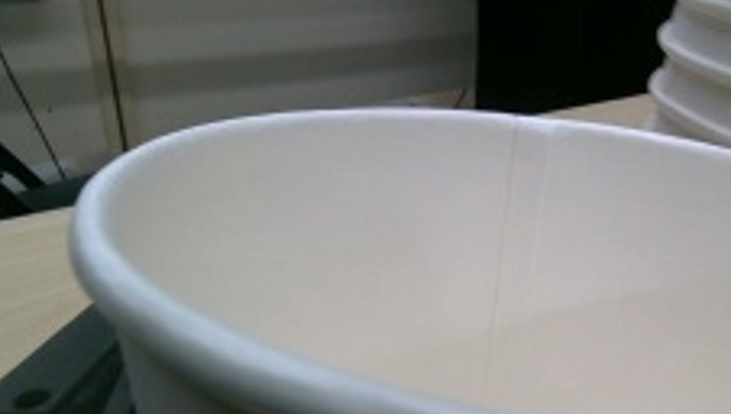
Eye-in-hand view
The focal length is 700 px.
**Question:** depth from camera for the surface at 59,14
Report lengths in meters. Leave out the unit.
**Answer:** 1.43

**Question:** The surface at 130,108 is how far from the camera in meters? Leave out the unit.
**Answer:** 1.58

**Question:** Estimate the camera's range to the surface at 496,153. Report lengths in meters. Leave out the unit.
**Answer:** 0.10

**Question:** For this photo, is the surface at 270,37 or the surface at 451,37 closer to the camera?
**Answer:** surface at 270,37

